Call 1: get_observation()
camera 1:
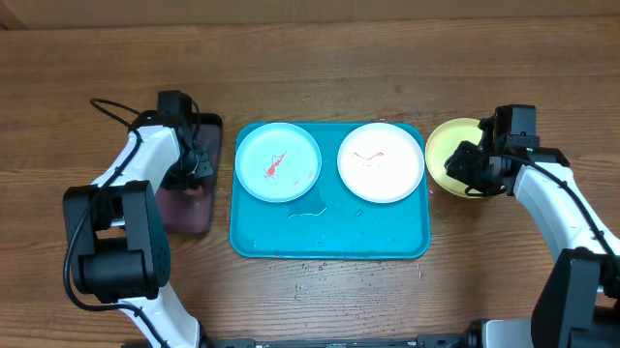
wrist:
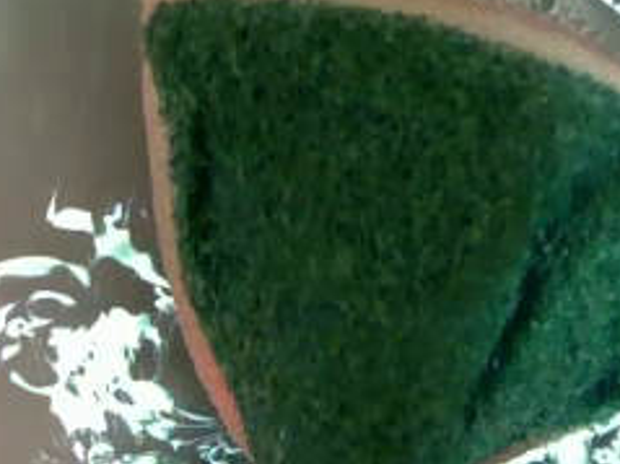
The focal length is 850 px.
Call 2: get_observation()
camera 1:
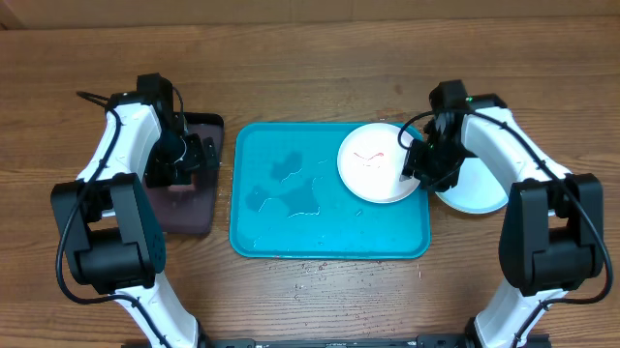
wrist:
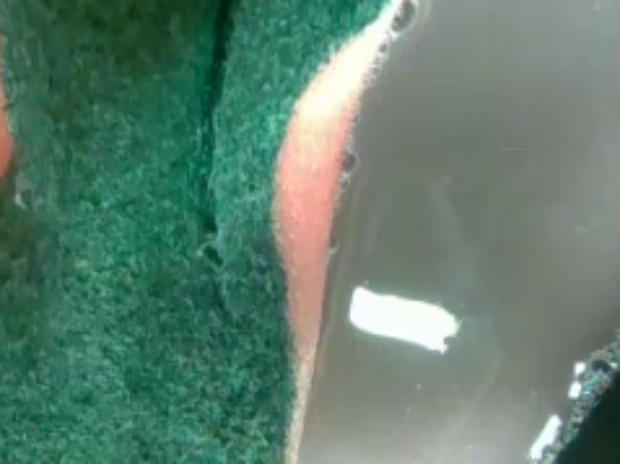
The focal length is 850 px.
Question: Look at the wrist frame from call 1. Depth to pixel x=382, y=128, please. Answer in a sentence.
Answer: Pixel x=382, y=128 sits about 3.0in away.

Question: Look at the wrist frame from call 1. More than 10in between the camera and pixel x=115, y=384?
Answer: no

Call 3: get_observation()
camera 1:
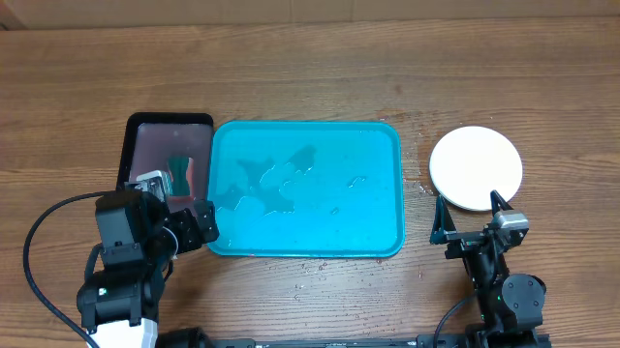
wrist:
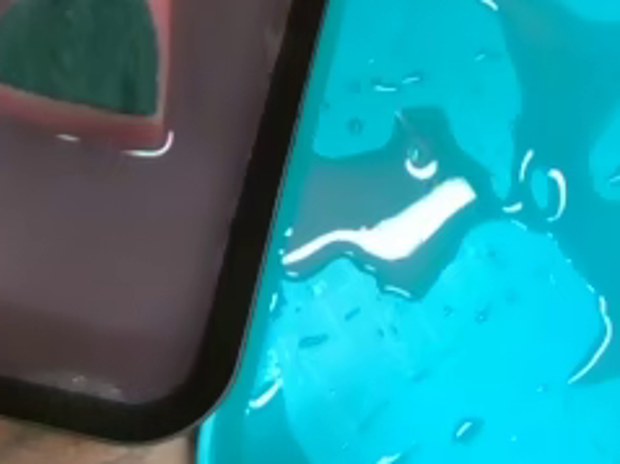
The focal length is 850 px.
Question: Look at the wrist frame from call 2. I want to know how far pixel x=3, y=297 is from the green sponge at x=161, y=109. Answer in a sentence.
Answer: It's about 1.1in.

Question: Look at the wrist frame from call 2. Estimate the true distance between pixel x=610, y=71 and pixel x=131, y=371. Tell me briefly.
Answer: About 2.7in.

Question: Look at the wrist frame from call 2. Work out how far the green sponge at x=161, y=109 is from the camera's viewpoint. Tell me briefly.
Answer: 3.2in.

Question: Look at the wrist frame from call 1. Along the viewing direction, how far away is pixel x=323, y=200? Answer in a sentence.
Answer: The camera is 3.1in from pixel x=323, y=200.

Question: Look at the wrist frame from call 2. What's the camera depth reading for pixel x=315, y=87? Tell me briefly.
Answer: Somewhere near 3.2in.

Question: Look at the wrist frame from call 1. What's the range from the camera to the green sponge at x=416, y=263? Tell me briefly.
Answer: Maybe 3.1in.

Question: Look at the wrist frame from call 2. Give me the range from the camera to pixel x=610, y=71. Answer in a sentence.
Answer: It's roughly 4.0in from the lens.

